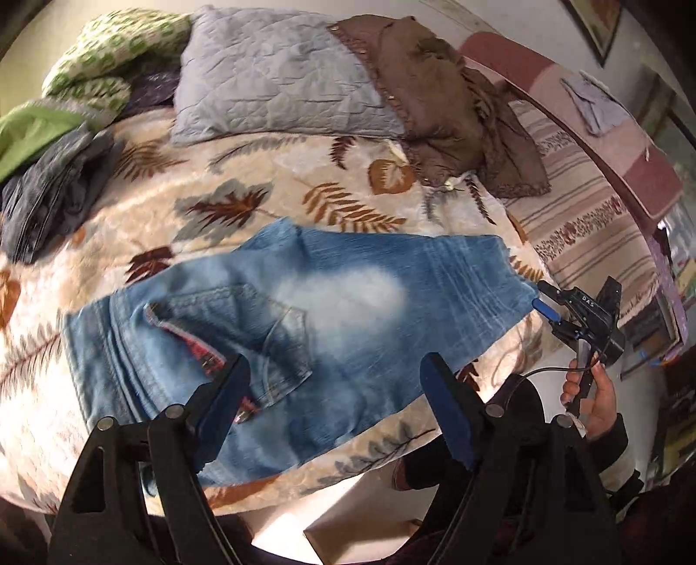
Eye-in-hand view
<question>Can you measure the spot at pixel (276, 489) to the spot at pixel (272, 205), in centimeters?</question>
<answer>35.0 cm</answer>
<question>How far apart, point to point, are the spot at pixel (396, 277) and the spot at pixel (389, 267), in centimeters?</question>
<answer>1.5 cm</answer>
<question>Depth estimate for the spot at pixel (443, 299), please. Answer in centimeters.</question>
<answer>31.7 cm</answer>
